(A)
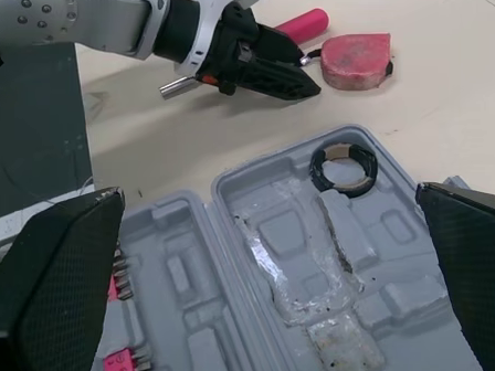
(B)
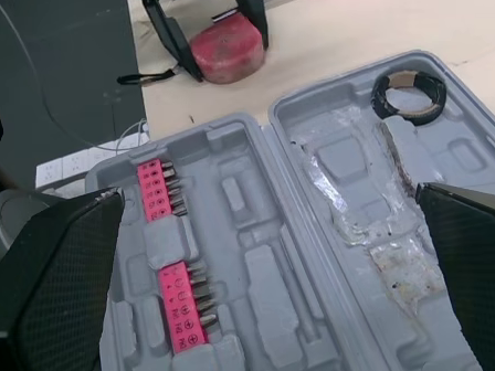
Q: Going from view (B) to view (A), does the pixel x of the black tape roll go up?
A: no
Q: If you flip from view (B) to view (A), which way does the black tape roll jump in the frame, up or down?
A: down
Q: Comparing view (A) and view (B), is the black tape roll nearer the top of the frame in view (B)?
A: yes
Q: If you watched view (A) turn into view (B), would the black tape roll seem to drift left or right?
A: right
